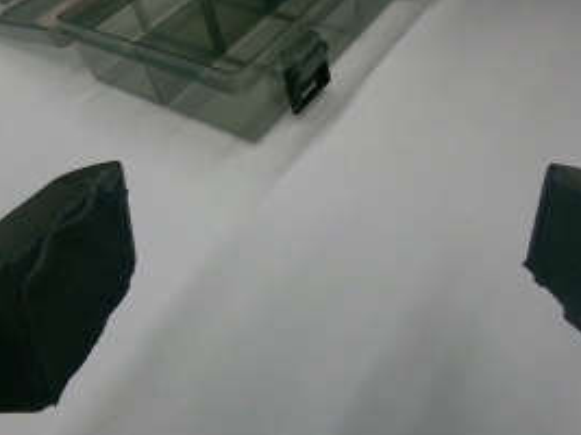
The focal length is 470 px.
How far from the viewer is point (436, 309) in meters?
0.161

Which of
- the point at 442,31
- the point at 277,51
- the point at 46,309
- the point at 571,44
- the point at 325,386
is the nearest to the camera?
the point at 46,309

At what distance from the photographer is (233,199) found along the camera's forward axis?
20.6 centimetres

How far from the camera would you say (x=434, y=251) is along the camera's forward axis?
0.575 ft

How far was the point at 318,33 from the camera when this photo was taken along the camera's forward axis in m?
0.214

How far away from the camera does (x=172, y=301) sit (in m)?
0.181

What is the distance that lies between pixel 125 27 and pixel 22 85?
7.3cm

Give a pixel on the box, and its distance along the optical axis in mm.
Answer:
[199, 44], 252 mm

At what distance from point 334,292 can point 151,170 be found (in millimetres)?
110

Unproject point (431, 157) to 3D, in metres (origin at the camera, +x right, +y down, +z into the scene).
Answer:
(0.061, -0.026, 0.203)

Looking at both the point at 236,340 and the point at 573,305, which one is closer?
the point at 573,305

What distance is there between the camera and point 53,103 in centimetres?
27.4

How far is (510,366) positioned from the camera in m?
0.147

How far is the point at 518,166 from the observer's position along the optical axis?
193 millimetres

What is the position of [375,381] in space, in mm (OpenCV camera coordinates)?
(27, 52, 151)

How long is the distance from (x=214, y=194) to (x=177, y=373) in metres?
0.079

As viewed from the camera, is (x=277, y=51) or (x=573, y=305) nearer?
(x=573, y=305)

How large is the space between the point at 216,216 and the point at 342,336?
0.076m
